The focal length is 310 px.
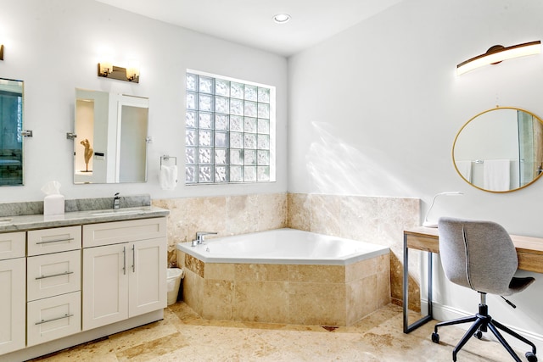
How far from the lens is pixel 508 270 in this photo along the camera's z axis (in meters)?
1.78

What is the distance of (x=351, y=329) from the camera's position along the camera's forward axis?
241cm

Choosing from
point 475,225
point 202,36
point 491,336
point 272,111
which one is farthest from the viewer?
point 272,111

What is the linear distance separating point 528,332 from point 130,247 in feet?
9.46

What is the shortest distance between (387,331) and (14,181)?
10.1 feet

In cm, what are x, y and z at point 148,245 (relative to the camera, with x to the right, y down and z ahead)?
(-98, 51, 244)

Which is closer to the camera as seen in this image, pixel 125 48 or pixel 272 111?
pixel 125 48

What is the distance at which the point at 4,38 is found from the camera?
2.33 meters

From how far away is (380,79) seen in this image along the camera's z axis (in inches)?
118

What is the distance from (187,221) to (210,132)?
1055mm

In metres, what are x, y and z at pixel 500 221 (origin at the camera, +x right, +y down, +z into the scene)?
(1.66, 0.30, 2.22)

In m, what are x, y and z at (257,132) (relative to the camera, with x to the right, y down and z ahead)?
(-0.18, -0.62, 3.93)

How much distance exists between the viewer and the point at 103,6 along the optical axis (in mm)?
2748

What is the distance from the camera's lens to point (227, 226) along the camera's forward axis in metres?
3.46

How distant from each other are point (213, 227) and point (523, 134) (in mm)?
2804

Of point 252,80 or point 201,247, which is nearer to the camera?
point 201,247

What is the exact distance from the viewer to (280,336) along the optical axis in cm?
230

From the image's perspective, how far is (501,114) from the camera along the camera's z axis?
2.21 meters

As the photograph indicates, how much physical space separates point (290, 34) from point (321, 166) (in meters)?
1.52

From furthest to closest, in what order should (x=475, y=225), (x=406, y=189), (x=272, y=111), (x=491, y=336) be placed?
(x=272, y=111), (x=406, y=189), (x=491, y=336), (x=475, y=225)

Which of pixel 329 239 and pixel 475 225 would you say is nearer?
pixel 475 225

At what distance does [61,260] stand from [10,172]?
0.86 m

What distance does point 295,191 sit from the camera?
397cm
